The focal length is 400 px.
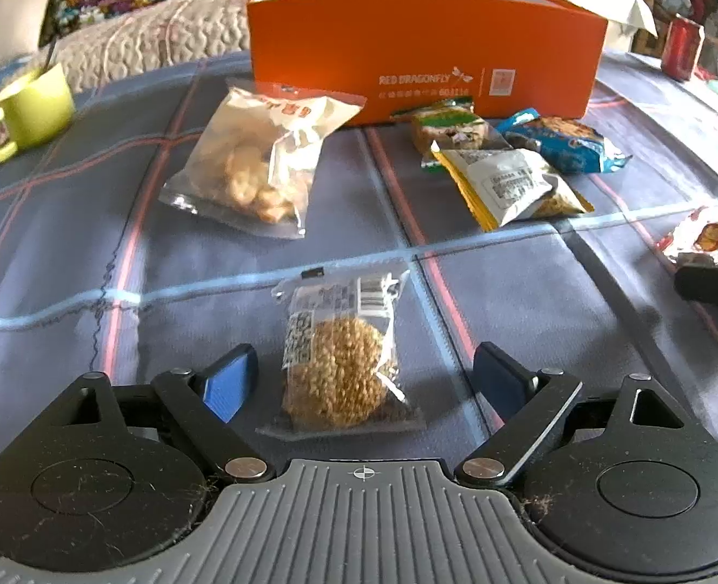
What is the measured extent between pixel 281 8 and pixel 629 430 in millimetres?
270

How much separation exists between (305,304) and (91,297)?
0.13 meters

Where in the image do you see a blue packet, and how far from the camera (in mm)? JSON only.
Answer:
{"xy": [561, 142], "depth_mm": 234}

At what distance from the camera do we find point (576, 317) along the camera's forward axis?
6.86 inches

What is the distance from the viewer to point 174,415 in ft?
0.26

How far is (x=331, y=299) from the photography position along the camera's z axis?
151 mm

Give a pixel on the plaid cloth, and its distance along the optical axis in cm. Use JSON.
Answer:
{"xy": [64, 253], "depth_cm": 21.0}

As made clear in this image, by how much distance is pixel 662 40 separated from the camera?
1.06 m

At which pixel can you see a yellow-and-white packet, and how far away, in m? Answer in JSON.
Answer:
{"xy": [512, 182], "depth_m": 0.207}

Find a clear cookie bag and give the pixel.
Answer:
(258, 166)

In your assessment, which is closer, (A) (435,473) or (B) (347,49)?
(A) (435,473)

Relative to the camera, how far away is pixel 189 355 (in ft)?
0.55

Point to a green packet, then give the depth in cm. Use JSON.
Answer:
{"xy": [447, 128], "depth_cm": 24.8}

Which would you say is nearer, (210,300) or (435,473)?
(435,473)

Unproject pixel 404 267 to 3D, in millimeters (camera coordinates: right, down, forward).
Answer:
(22, -12, 197)

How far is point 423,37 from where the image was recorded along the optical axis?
0.23m

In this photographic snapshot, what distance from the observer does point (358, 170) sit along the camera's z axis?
25.0cm

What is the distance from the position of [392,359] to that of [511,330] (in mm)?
63

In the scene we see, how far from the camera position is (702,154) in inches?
11.30

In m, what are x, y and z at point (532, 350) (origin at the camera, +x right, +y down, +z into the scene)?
(0.076, 0.027, 0.165)

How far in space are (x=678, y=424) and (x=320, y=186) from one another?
8.66 inches

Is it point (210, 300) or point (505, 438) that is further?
point (210, 300)

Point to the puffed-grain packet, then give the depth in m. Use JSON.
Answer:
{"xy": [342, 355], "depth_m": 0.142}
